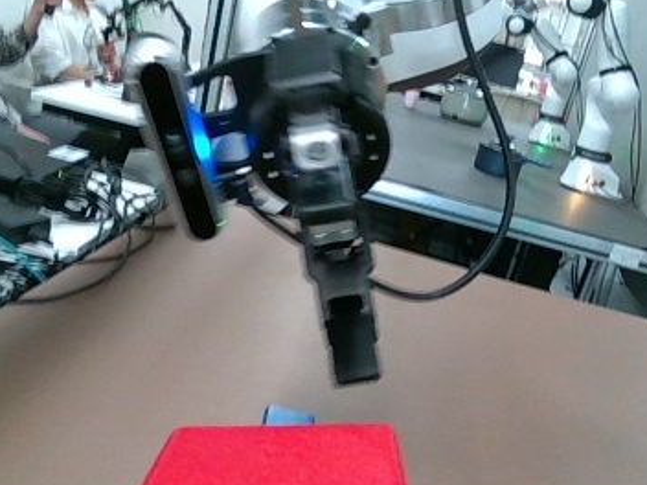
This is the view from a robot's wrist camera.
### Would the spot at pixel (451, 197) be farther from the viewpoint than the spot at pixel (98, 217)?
yes

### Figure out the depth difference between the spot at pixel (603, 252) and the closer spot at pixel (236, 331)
0.99 metres

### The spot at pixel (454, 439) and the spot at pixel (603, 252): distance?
1.30 metres

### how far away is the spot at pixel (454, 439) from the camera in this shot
0.80 metres

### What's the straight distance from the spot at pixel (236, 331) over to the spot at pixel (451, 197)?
1.16 metres

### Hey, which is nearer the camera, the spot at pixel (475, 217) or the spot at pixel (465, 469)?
the spot at pixel (465, 469)

